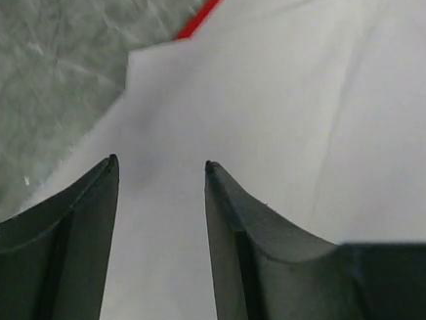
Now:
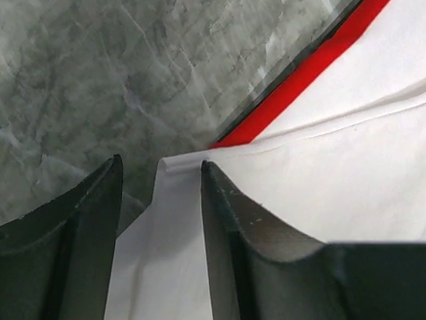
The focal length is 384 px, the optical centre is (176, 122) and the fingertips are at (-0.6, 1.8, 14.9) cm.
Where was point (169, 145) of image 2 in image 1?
[137, 48]
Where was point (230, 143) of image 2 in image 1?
[178, 42]
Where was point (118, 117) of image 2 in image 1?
[102, 33]
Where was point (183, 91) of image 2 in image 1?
[143, 14]
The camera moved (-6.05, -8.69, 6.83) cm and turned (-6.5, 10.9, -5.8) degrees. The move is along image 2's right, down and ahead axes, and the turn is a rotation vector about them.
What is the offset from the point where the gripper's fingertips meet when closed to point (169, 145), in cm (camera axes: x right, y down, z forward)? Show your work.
In image 1: (137, 48)
Lens distortion: small
Without the rotation = (137, 48) rotated by (6.5, -10.9, 5.8) degrees = (69, -10)
Parallax in y = -10 - 145 = -155 px
Pixels from centre = -10 - 122 = -132 px
Depth = (focal length × move down - pixels from centre × move ahead) / parallax = (384 × (-8.69) - (-132) × 6.83) / (-155) = (-3336.96 - (-901.56)) / (-155) = -2435.4 / (-155) = 15.7 cm
Right of the camera = (x - centre x) × depth / focal length = (169 - 176) × 15.7 / 384 = -0.3 cm
Down from the camera = (y - centre y) × depth / focal length = (145 - 122) × 15.7 / 384 = 0.9 cm
From the fingertips = (right, down, depth) - fingertips = (-0.3, 0.9, 15.7) - (-0.6, 1.8, 14.9) = (0.3, -0.9, 0.8) cm
Between the fingers? maybe
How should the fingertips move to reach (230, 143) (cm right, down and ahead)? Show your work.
In image 1: (178, 42)
Lens distortion: small
Without the rotation = (178, 42) rotated by (6.5, -10.9, 5.8) degrees = (114, -10)
Parallax in y = -10 - 143 = -153 px
Pixels from centre = -10 - 122 = -132 px
Depth = (focal length × move down - pixels from centre × move ahead) / parallax = (384 × (-8.69) - (-132) × 6.83) / (-153) = (-3336.96 - (-901.56)) / (-153) = -2435.4 / (-153) = 15.9 cm
Right of the camera = (x - centre x) × depth / focal length = (230 - 176) × 15.9 / 384 = 2.2 cm
Down from the camera = (y - centre y) × depth / focal length = (143 - 122) × 15.9 / 384 = 0.9 cm
From the fingertips = (right, down, depth) - fingertips = (2.2, 0.9, 15.9) - (-0.6, 1.8, 14.9) = (2.8, -0.9, 1.0) cm
Between the fingers? maybe
